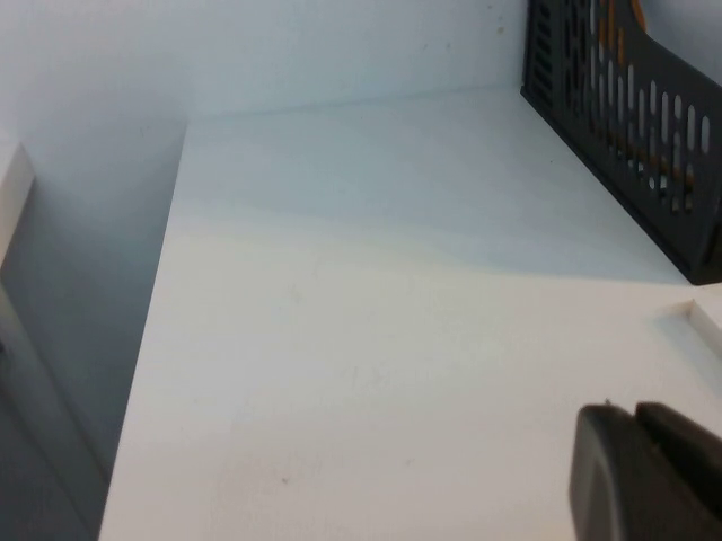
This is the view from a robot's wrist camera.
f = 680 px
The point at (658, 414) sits 11 cm from the camera.
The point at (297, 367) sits 37 cm from the camera.
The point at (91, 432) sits 84 cm from the camera.
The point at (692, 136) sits 37 cm from the camera.
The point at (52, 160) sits 62 cm from the camera.
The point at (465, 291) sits 41 cm from the camera.
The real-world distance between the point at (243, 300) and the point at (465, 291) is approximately 13 cm.
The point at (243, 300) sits 42 cm from the camera.
